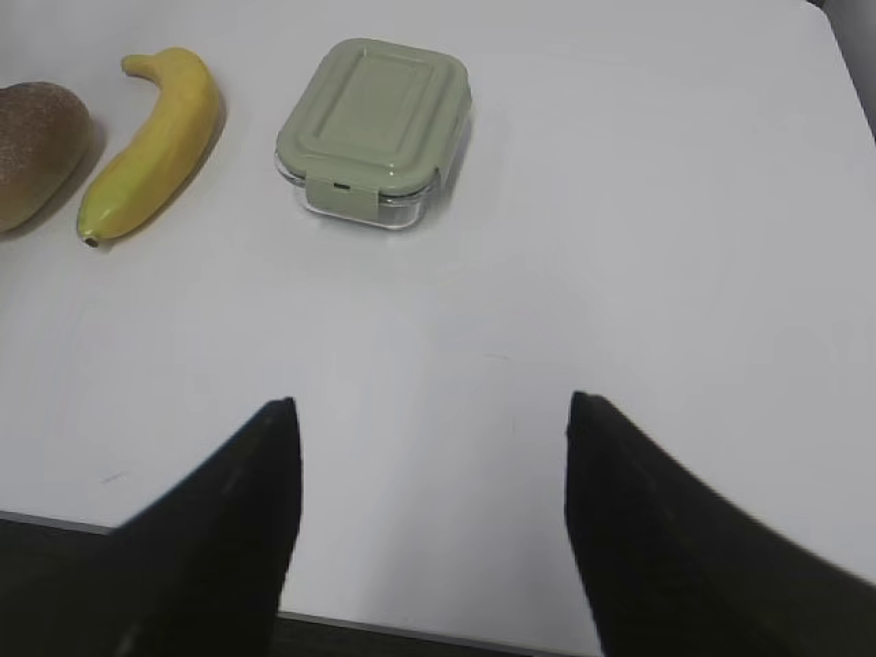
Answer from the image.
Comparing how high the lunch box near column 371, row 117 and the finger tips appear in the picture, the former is higher.
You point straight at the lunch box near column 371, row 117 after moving 3 centimetres left and 0 centimetres up.
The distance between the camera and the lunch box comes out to 43 centimetres.
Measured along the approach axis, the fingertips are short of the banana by 35 centimetres.
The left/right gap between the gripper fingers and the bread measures 24 centimetres left.
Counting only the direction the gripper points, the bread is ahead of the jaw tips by 32 centimetres.
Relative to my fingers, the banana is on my left.
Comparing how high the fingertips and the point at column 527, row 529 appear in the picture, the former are higher.
